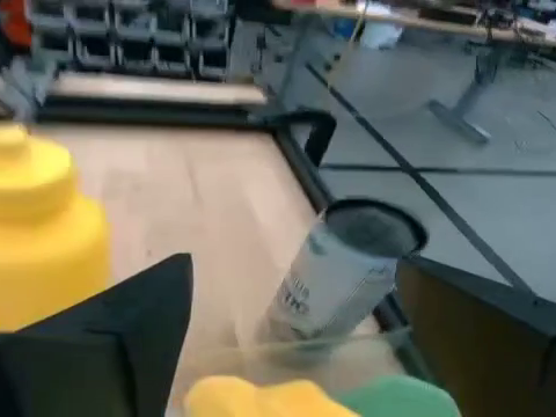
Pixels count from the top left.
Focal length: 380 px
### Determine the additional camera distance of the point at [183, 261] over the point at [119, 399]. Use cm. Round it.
3 centimeters

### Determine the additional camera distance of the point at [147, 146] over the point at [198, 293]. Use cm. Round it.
15 centimeters

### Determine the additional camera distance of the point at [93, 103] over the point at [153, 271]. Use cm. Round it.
40 centimeters

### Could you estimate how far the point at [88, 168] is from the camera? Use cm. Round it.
40 centimeters

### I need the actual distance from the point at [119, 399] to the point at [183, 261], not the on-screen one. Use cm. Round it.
4 centimeters

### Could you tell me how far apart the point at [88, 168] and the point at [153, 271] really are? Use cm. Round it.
37 centimeters

